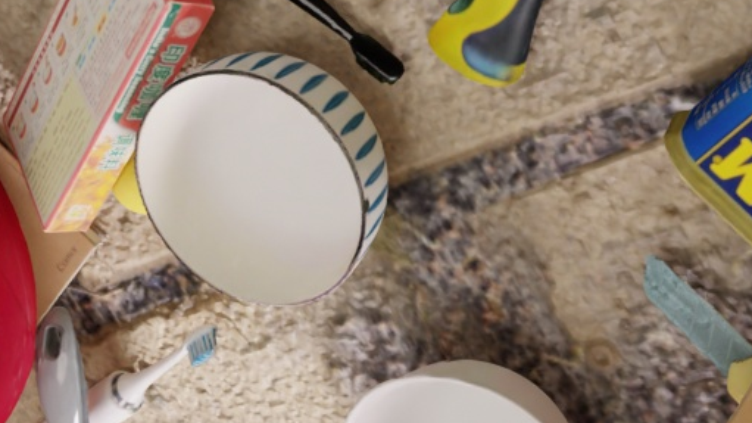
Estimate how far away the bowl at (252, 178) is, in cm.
61.6
